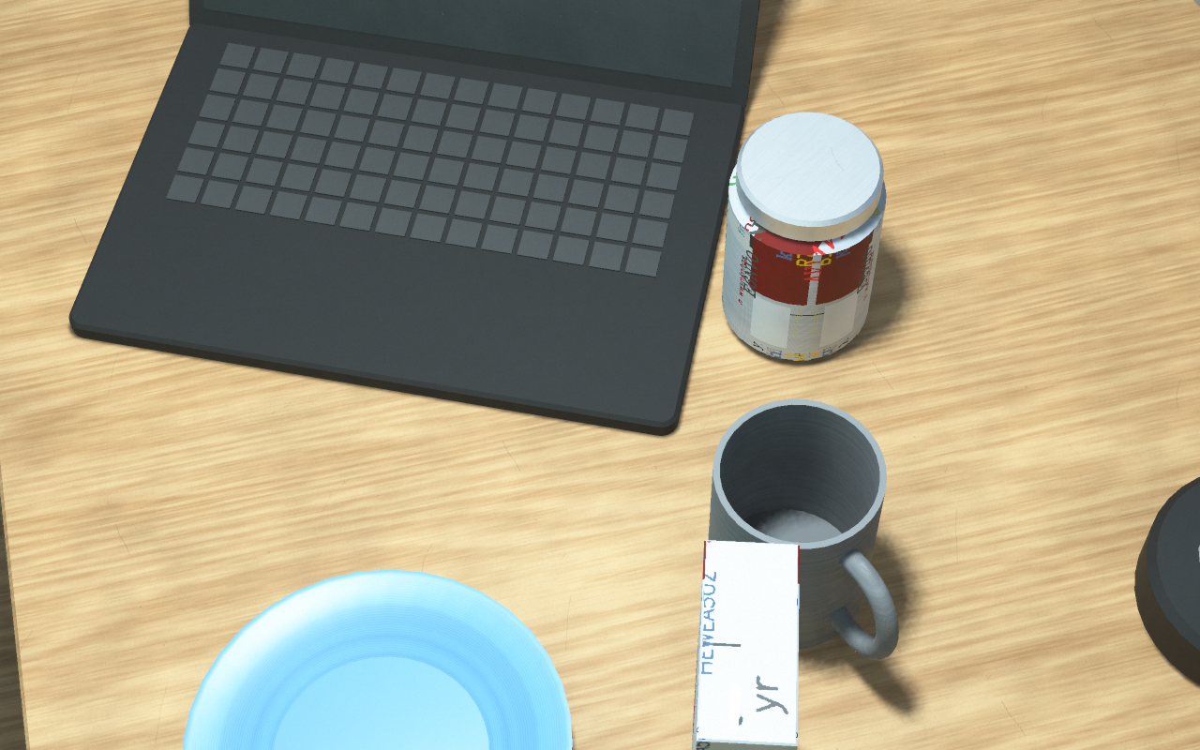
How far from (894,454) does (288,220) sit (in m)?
0.338

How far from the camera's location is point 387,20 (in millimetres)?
1157

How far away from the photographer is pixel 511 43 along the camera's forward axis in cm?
115.0

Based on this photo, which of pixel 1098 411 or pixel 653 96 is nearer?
pixel 1098 411

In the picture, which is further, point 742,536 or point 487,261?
point 487,261

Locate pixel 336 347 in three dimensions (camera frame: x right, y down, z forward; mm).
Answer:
(-133, -14, 1059)

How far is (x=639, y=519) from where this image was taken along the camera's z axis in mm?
1017

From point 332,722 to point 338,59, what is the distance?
0.392 m

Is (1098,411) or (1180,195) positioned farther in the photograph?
(1180,195)

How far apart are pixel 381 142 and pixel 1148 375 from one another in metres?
0.419

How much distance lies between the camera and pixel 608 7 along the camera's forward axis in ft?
3.704

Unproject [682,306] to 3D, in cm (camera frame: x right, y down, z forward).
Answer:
(4.2, -3.5, 107.1)

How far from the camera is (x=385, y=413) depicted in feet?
3.450

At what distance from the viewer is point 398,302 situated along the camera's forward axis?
107.4 centimetres

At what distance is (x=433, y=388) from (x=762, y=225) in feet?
0.615

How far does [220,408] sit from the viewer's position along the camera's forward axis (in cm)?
105.4

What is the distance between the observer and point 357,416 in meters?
1.051
